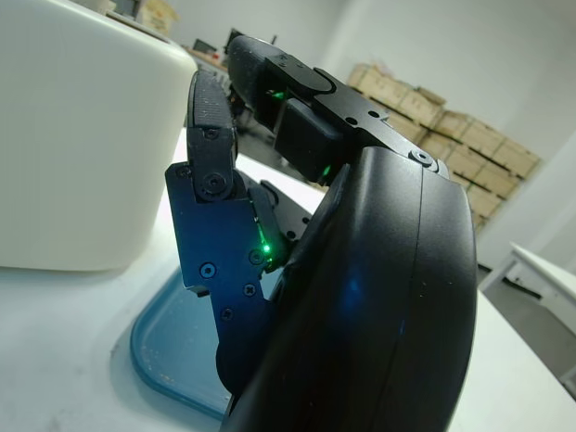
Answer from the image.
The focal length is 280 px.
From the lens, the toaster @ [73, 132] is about 15.3 centimeters away.
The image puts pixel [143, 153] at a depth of 17.7 centimeters.
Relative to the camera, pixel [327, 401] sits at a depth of 5.1 centimeters.
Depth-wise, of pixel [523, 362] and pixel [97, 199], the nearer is pixel [97, 199].
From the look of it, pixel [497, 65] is 302.4 centimeters from the camera.
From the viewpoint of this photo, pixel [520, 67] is 299.8 centimeters away.
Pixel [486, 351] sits 44.1 centimeters from the camera.
